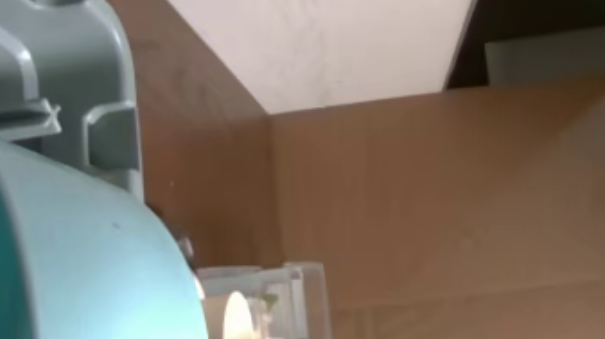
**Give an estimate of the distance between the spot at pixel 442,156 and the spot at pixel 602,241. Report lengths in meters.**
Estimated: 0.360 m.

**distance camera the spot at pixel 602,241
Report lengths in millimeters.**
About 1135 mm.

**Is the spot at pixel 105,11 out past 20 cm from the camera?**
Yes

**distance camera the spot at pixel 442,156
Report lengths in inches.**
It's about 47.6 in away.

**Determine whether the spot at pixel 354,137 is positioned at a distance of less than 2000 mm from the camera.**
Yes

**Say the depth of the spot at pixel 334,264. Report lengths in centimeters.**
The camera is 120.3 cm from the spot at pixel 334,264.

